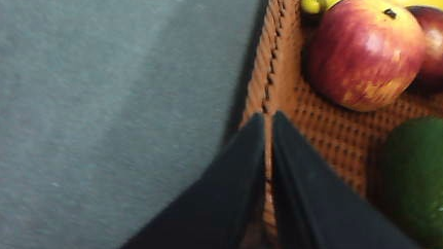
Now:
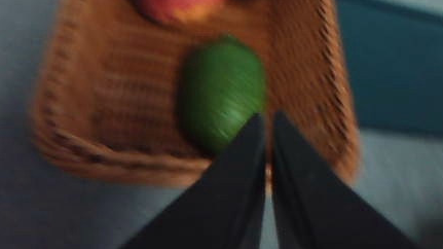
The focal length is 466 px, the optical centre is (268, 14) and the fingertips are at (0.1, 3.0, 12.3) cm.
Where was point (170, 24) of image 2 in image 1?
[352, 105]
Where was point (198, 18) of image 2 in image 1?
[388, 96]
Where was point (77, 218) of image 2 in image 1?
out of view
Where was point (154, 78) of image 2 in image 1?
[342, 168]
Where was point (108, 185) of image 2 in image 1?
out of view
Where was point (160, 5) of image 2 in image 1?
[348, 76]
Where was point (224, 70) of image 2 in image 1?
out of view
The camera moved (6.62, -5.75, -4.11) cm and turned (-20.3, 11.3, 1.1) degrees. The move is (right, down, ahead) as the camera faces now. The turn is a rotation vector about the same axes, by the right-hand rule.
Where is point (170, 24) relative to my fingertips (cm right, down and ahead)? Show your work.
Same point in image 1: (352, 105)
Lens distortion: small
With the camera's turn undone = (352, 105) rotated by (20.3, -11.3, -1.1) degrees = (258, -63)
Parallax in x = 258 − 170 = 88 px
Pixels from centre = 258 − 268 = -10 px
Depth = (focal length × move right − pixels from centre × move ahead) / parallax = (466 × 6.62 − (-10) × (-4.11)) / 88 = (3084.92 − 41.1) / 88 = 3043.82 / 88 = 34.6 cm
Right of the camera = (x − centre x) × depth / focal length = (170 − 268) × 34.6 / 466 = -7.3 cm
Down from the camera = (y − centre y) × depth / focal length = (24 − 14) × 34.6 / 466 = 0.7 cm
Offset = (right, down, depth) − fingertips = (-7.3, 0.7, 34.6) − (0.1, 3.0, 12.3) = (-7.4, -2.3, 22.3) cm
Between the fingers? no
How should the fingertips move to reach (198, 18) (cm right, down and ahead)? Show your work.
Same point in image 1: (388, 96)
Lens distortion: small
With the camera's turn undone = (388, 96) rotated by (20.3, -11.3, -1.1) degrees = (293, -73)
Parallax in x = 293 − 198 = 95 px
Pixels from centre = 293 − 268 = 25 px
Depth = (focal length × move right − pixels from centre × move ahead) / parallax = (466 × 6.62 − 25 × (-4.11)) / 95 = (3084.92 − (-102.75)) / 95 = 3187.67 / 95 = 33.6 cm
Right of the camera = (x − centre x) × depth / focal length = (198 − 268) × 33.6 / 466 = -5.0 cm
Down from the camera = (y − centre y) × depth / focal length = (18 − 14) × 33.6 / 466 = 0.3 cm
Offset = (right, down, depth) − fingertips = (-5.0, 0.3, 33.6) − (0.1, 3.0, 12.3) = (-5.1, -2.7, 21.3) cm
Between the fingers? no
